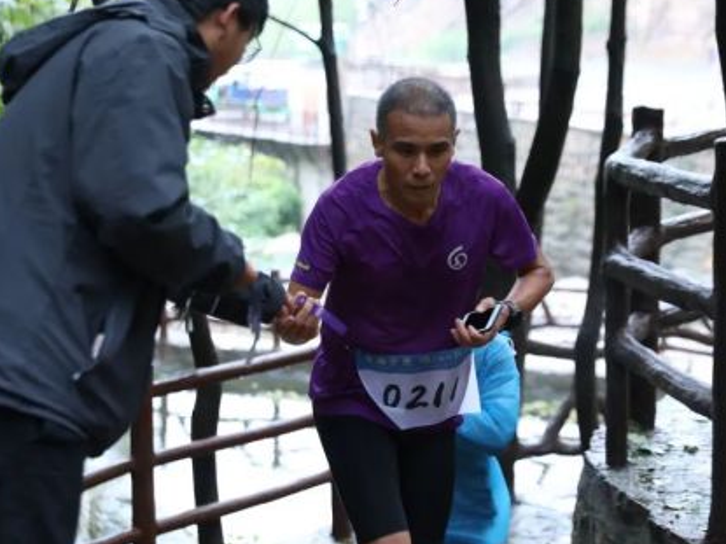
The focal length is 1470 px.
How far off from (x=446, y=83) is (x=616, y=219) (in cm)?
2064

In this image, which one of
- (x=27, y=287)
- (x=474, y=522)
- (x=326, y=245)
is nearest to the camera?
(x=27, y=287)

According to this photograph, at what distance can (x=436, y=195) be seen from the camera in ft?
12.3

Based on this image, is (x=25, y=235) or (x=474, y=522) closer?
(x=25, y=235)

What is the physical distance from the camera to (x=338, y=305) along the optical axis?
382 centimetres

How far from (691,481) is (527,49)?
2644cm

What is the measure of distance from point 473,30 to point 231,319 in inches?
142

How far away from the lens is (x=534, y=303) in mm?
3852

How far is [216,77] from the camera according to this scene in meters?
2.82

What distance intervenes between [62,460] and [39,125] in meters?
0.59

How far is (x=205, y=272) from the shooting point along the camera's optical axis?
261 cm

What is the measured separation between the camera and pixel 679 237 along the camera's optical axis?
5.32 metres

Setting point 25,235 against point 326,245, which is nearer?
point 25,235

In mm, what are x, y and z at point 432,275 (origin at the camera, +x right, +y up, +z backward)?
(179, -9, -3755)

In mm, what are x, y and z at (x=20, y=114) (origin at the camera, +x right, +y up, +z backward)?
(-607, 279, -2595)

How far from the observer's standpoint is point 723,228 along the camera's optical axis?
3.74 m

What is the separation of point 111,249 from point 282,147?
22.6m

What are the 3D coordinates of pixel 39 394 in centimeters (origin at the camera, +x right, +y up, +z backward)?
(-55, -21, -249)

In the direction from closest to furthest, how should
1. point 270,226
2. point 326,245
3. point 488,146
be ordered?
point 326,245
point 488,146
point 270,226

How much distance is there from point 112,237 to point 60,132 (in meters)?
0.24

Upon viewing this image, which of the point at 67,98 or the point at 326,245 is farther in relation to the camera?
the point at 326,245

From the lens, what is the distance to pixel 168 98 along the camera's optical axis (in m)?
2.55

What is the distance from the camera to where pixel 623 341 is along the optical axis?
4.76 metres
